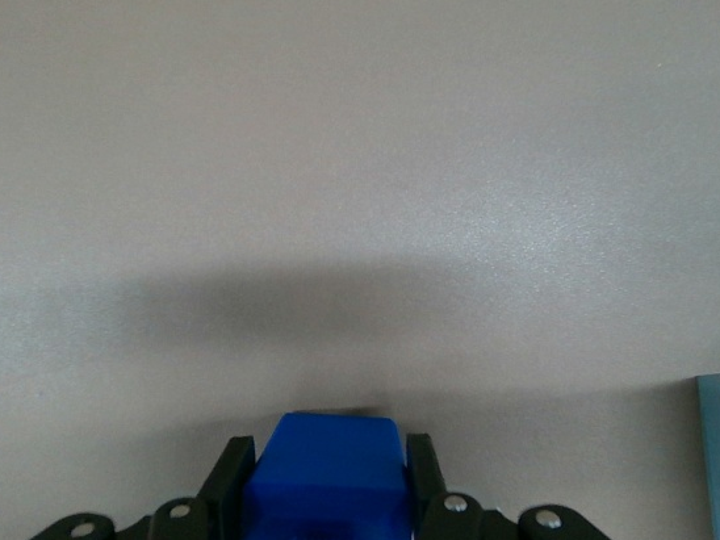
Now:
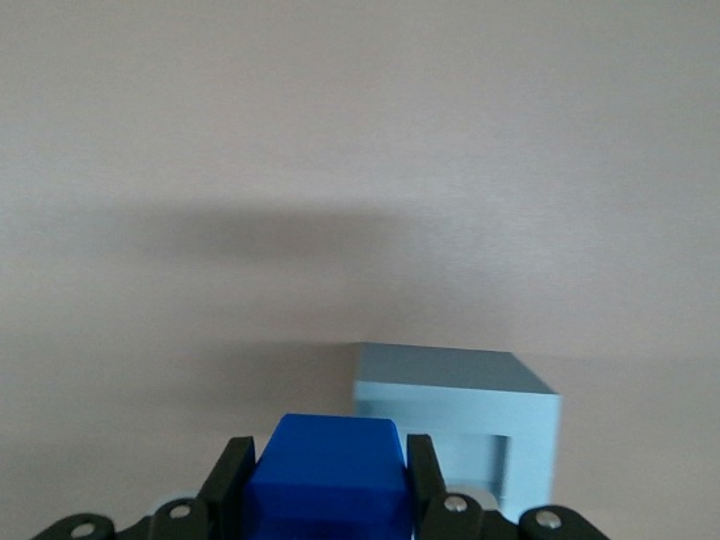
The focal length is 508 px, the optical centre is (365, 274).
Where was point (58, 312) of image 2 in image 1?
[233, 408]
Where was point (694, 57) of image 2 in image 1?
out of view
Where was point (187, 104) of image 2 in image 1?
[380, 78]
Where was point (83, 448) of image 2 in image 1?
out of view
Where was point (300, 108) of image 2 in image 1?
[543, 54]
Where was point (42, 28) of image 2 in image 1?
[166, 14]
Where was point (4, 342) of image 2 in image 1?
[160, 465]
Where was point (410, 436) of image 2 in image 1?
on the gripper
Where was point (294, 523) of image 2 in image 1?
moved
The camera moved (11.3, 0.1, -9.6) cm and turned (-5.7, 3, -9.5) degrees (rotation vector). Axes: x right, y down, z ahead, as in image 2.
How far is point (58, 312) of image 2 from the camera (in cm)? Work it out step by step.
Match in image 1: (233, 408)
Lens distortion: small
Without the rotation = (233, 408) rotated by (5.7, -3, 9.5) degrees = (191, 332)
Shift in x = 191 - 58 = 133 px
Pixels from centre = 191 - 365 = -174 px
Depth = (focal length * move right - pixels from centre * move ahead) / shift = (508 * 11.3 - (-174) * (-9.6)) / 133 = (5740.4 - 1670.4) / 133 = 4070 / 133 = 30.6 cm
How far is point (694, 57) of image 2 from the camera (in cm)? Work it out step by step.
Match in image 1: out of view, so can't triangulate
Depth: about 28.5 cm
